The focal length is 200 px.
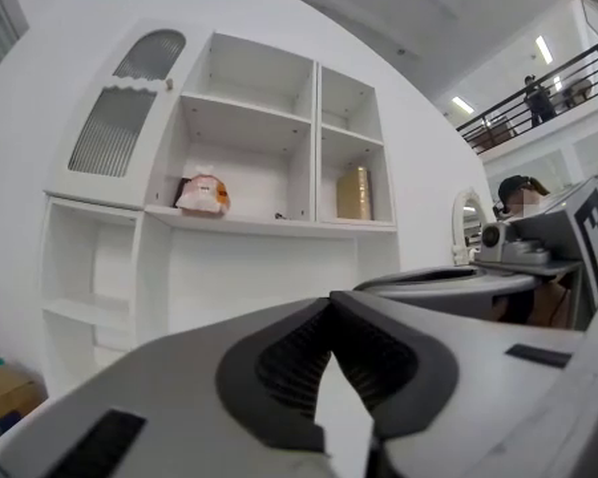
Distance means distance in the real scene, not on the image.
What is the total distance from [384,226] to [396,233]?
0.171 ft

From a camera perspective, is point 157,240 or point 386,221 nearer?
point 157,240

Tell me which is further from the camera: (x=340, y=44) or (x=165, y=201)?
(x=340, y=44)

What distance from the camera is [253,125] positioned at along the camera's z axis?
0.55 metres

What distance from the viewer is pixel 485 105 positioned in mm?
3244

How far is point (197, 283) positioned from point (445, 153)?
1.77m

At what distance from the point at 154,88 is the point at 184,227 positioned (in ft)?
1.33

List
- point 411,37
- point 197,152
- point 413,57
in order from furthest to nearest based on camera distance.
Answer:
point 413,57 → point 411,37 → point 197,152

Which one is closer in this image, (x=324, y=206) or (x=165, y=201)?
(x=165, y=201)

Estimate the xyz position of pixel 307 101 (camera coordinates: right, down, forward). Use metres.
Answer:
(0.022, -0.470, 0.585)

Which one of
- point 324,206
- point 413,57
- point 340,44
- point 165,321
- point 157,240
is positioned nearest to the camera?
point 157,240

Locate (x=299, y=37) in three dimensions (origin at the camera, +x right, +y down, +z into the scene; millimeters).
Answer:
(-27, -1202, 840)

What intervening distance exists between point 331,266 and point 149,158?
672 millimetres

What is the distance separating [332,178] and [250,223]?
1.584 ft

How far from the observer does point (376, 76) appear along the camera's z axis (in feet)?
3.42

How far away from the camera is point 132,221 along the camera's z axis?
0.38 m

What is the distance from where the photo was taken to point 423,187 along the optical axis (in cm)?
104.3

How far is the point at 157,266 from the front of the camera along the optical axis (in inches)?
19.10

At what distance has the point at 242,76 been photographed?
0.63 m

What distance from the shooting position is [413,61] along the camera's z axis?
10.021ft

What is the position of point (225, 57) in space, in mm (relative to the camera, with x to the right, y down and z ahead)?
(-293, -645, 533)

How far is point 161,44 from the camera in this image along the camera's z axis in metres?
0.37

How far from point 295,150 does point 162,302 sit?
2.116 feet
